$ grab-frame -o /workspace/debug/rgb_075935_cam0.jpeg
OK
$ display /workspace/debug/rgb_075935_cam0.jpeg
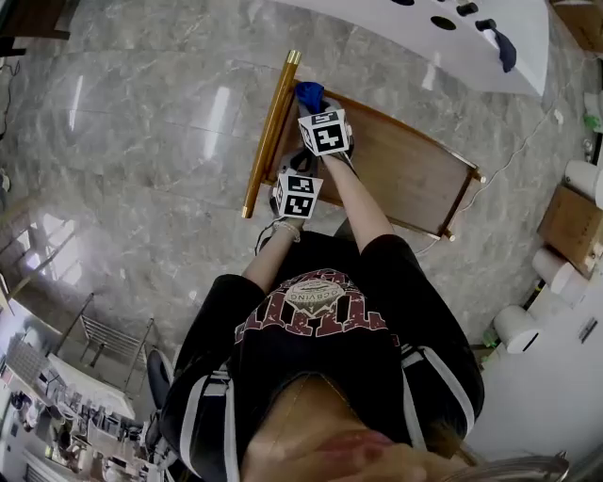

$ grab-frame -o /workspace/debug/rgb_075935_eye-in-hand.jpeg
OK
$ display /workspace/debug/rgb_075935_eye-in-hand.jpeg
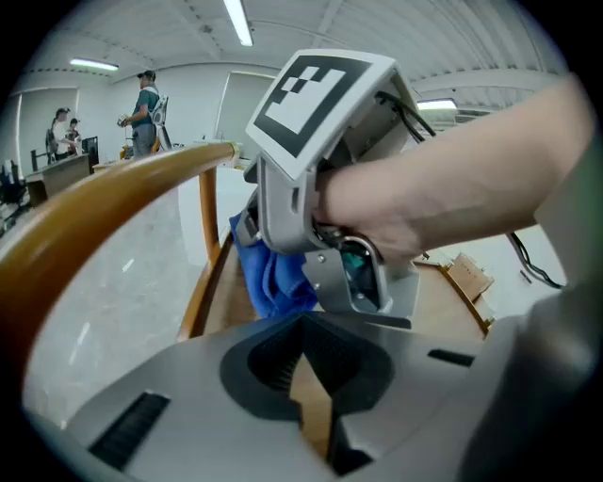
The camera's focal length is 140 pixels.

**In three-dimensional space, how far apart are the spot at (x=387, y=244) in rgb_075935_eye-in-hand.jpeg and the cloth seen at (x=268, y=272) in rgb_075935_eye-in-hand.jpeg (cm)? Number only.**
10.0

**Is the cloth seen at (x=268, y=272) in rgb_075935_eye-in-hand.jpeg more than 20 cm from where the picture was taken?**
No.

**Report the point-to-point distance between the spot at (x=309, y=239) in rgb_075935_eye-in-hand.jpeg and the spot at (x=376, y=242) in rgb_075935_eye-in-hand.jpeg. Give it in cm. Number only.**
4.4

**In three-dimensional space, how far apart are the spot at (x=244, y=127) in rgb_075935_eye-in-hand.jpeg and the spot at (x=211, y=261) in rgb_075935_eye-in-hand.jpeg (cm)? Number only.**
393.6

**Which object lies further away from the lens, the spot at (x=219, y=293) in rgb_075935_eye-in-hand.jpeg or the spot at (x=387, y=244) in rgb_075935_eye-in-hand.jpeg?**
spot at (x=219, y=293) in rgb_075935_eye-in-hand.jpeg

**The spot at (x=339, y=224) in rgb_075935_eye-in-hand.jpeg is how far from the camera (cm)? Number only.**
8.8

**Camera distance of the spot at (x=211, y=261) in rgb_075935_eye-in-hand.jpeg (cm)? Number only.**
16.2

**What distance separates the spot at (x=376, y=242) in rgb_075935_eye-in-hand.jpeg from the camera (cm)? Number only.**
8.5

